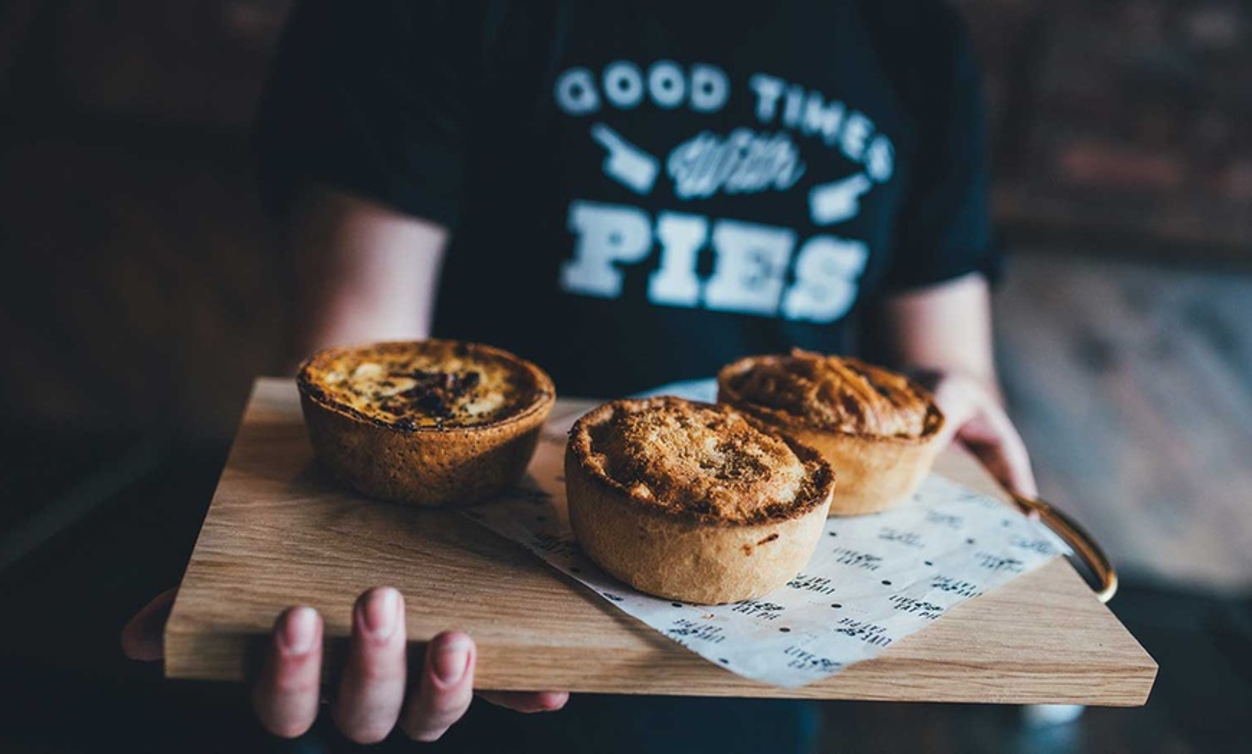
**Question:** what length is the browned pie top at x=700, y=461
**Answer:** 98 millimeters.

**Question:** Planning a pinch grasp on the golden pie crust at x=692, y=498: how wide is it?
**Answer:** 94 millimeters.

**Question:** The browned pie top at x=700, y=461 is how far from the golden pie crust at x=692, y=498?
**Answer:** 29 millimeters.

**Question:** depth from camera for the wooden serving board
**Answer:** 428 millimeters.

